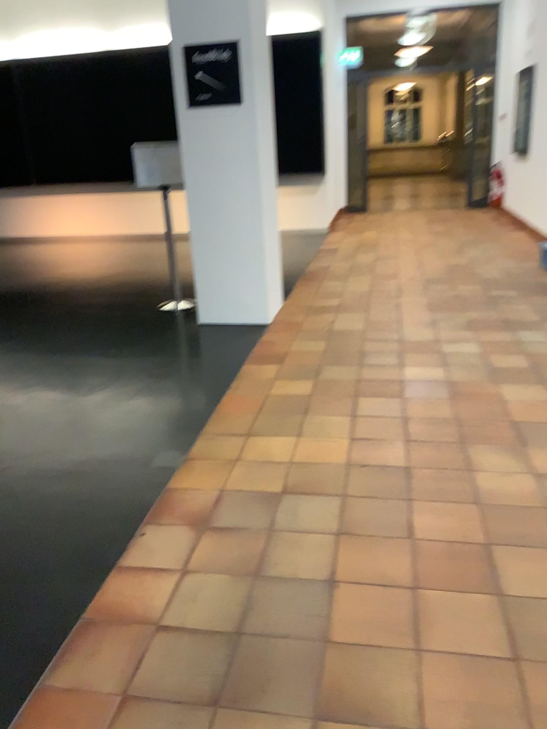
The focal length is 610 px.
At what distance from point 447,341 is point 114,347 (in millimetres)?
2267

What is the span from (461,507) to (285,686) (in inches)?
38.9

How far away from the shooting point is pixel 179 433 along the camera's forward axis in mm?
2947

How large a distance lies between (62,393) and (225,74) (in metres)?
2.43

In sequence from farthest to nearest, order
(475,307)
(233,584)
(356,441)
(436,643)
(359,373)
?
(475,307)
(359,373)
(356,441)
(233,584)
(436,643)

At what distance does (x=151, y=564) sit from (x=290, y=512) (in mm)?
543

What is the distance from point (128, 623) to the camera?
5.81 ft

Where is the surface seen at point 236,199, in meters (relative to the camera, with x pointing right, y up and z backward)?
(-0.26, 1.16, -4.47)

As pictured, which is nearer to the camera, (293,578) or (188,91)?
(293,578)

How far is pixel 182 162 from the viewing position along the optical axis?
4.44 meters

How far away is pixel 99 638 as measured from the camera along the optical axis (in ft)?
5.67

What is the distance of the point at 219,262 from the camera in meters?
4.67

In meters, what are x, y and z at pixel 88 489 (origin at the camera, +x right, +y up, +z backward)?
(-0.76, -0.55, -2.49)

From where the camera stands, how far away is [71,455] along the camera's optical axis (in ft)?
9.11

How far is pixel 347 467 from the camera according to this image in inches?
100

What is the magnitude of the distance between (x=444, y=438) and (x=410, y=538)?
30.0 inches

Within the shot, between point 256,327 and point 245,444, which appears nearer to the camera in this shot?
point 245,444

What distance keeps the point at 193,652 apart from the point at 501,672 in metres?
0.81

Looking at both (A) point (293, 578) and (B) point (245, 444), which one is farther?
(B) point (245, 444)

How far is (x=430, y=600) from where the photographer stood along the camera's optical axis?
1775 millimetres

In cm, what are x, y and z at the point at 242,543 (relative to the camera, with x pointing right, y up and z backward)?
(-10, -65, -210)

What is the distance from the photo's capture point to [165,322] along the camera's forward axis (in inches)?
188

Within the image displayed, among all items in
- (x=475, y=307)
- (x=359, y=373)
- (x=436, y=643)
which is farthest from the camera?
(x=475, y=307)
